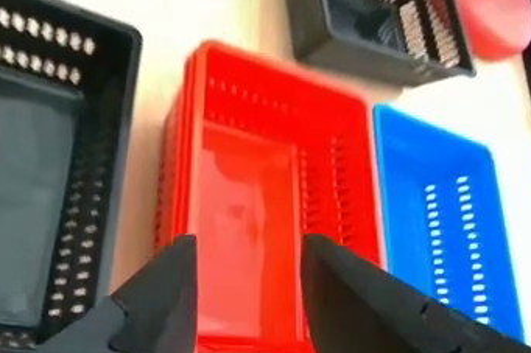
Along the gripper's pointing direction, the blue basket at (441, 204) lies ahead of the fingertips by 239 mm.
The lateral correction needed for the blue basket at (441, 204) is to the right.
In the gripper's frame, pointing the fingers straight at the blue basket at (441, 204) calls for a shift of 164 mm to the right and 99 mm down.
